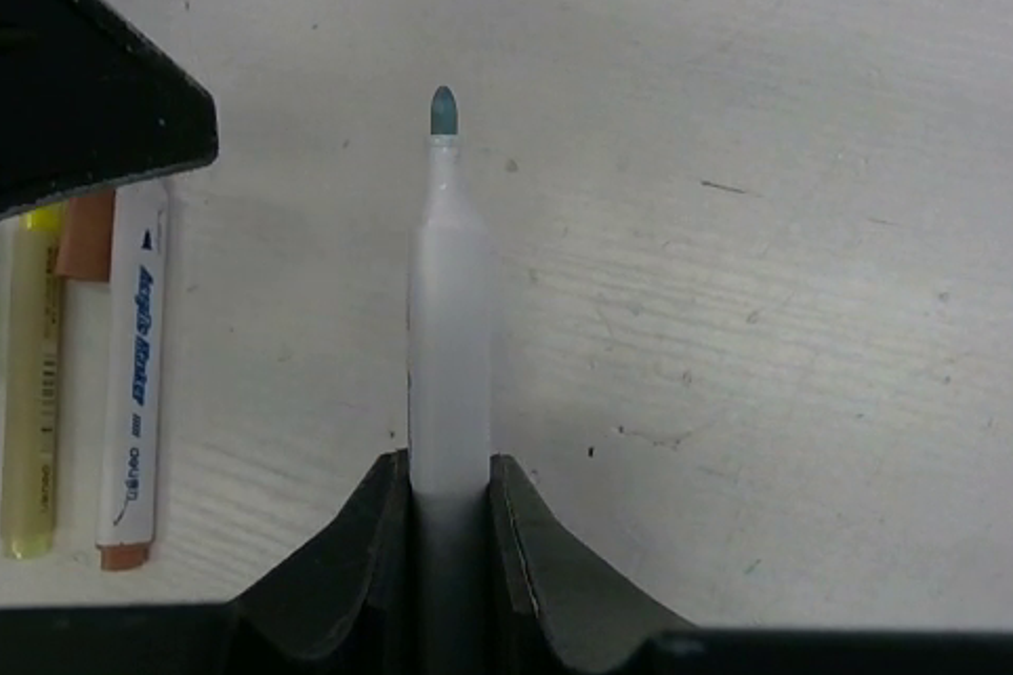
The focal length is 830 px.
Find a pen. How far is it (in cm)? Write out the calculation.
Location: (450, 295)
Edges: (410, 457), (488, 457)
Size in the image = 488 - 410 = 78 px
Actual size ≈ 1.2 cm
Distance = focal length * actual size / size in the image = 830 * 1.2 / 78 = 12.8 cm
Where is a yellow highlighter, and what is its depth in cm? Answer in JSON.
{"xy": [34, 284], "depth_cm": 20.2}
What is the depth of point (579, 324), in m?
0.189
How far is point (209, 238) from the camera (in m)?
0.205
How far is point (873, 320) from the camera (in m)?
0.179
